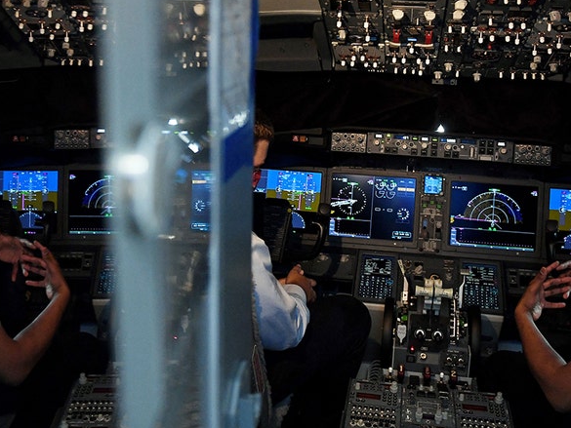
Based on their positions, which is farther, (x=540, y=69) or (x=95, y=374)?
(x=540, y=69)

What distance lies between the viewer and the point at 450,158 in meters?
4.36

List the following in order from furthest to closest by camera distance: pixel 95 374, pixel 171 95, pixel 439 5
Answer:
1. pixel 439 5
2. pixel 95 374
3. pixel 171 95

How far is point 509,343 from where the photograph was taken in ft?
14.2

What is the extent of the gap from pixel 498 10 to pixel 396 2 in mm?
470

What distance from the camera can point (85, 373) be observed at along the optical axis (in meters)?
2.94

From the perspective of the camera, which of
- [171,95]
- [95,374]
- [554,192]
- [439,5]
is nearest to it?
[171,95]

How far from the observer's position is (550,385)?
2763mm

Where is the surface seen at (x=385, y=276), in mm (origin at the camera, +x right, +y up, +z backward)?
(551, -347, -4408)

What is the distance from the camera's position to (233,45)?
40.1 inches

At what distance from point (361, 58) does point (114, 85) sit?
4028 millimetres

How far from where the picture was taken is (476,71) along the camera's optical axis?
4.59 meters

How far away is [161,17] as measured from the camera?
28.6 inches

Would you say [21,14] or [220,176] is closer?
[220,176]

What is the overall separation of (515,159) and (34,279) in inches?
103

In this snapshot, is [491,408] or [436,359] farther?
[436,359]

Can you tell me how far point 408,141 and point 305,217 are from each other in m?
0.71

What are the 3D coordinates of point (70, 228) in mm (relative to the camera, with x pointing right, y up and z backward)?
(-1253, -85, -4542)

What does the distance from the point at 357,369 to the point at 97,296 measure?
1.53m

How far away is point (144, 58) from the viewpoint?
2.13 feet

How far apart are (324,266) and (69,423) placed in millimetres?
2214

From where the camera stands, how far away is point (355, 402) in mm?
3014

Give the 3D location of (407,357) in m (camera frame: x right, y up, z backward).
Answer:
(0.58, -0.68, -3.76)
